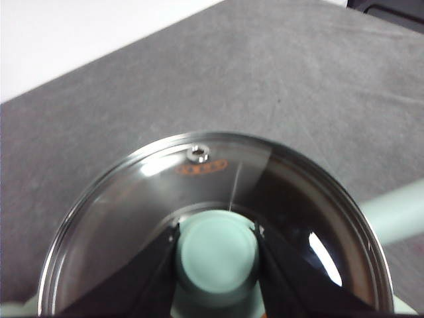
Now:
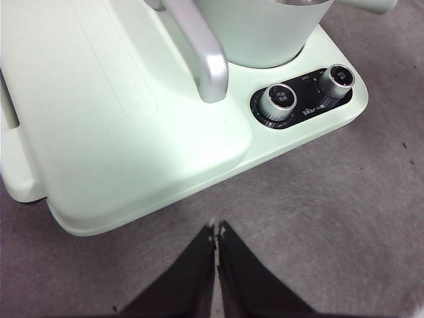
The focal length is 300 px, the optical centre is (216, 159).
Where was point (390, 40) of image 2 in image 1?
[399, 171]
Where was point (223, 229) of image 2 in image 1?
on the gripper
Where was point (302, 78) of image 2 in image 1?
out of view
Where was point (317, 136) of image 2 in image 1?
out of view
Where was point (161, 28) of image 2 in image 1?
out of view
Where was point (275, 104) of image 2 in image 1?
out of view
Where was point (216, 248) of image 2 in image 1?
on the gripper
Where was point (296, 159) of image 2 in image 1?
out of view
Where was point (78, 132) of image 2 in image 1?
out of view
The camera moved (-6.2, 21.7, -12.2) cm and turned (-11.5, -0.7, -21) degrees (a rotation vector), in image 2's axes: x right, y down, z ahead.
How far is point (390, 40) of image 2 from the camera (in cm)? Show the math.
Same point in image 1: (399, 171)
Lens distortion: small
With the camera's turn undone = (399, 171) rotated by (11.5, 0.7, 21) degrees = (397, 177)
Parallax in y = 177 − 40 = 137 px
Pixels from centre = 177 − 159 = 18 px
Depth = (focal length × move down − pixels from centre × move ahead) ÷ parallax = (300 × 21.7 − 18 × (-12.2)) ÷ 137 = (6510 − (-219.6)) ÷ 137 = 6729.6 ÷ 137 = 49.1 cm
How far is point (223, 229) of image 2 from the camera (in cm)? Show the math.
Same point in image 1: it moves with the camera, so can't triangulate
Depth by eye ≈ 11.1 cm
